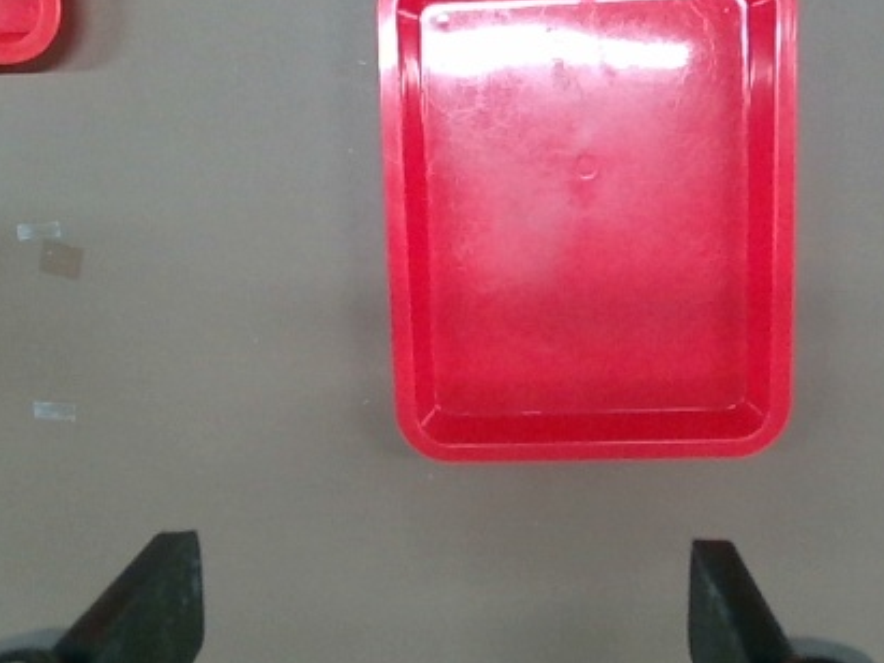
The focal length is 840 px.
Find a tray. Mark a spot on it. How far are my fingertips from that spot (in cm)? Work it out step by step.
Where the fingertips would meet: pixel (453, 556), depth ~ 16.4 cm
Tray: pixel (586, 196), depth ~ 56.6 cm
Forward = object depth - fingertip depth = 56.6 - 16.4 = 40.2 cm
Right of the fingertips ~ 6.3 cm
Down from the fingertips ~ -9.8 cm
Straight-line distance = sqrt(forward**2 + right**2 + down**2) = sqrt(40.2**2 + 6.3**2 + (-9.8)**2) = 41.9 cm
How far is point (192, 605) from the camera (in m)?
0.15
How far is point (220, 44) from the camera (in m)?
0.56
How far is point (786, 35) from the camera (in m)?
0.52
